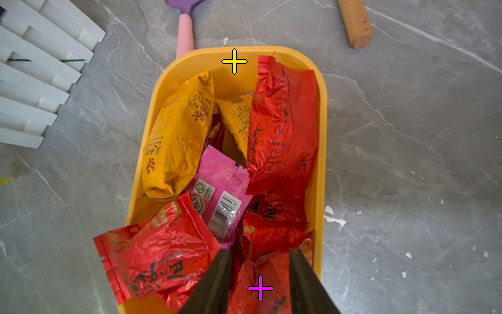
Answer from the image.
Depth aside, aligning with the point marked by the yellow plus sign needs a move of 0.02 metres left and 0.09 metres up.
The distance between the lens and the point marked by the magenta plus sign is 0.10 metres.
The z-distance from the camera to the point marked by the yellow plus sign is 0.17 metres.
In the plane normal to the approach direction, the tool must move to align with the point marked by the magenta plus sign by 0.00 metres right and 0.02 metres down.
